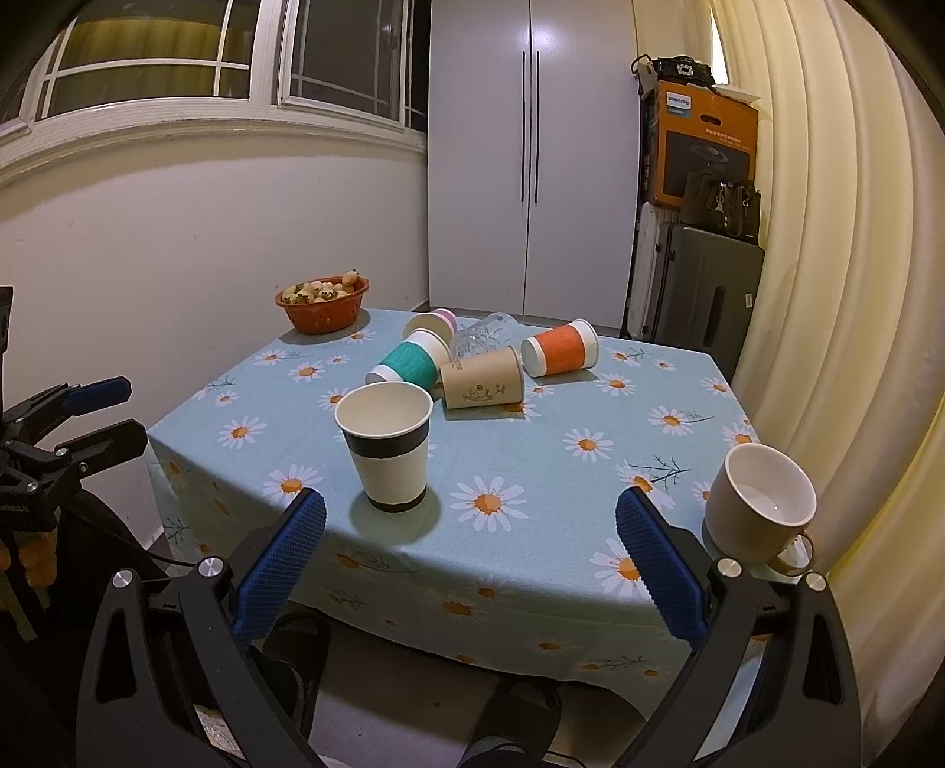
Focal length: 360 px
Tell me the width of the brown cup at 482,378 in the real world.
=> 6.0 cm
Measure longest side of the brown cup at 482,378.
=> 9.0 cm
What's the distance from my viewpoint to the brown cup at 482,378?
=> 39.6 cm
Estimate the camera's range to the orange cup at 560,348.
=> 46.7 cm
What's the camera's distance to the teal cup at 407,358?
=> 41.1 cm
